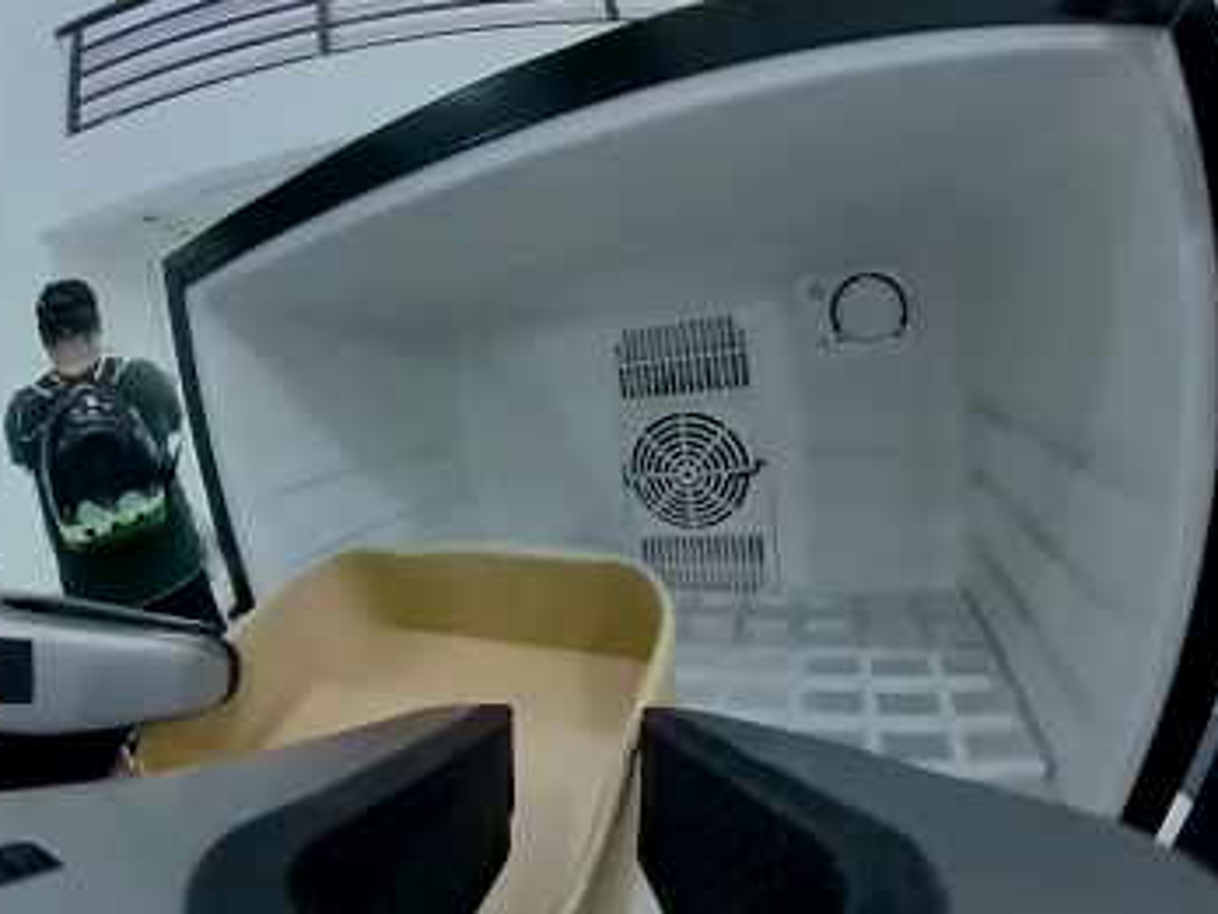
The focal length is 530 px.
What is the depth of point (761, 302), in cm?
31.1
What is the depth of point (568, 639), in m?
0.167
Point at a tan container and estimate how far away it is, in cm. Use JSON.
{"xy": [379, 635], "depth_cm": 20.8}
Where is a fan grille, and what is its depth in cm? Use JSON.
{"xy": [691, 471], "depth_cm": 34.3}
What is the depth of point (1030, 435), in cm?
17.9
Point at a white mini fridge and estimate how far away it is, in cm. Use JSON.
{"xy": [855, 302], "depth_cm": 28.5}
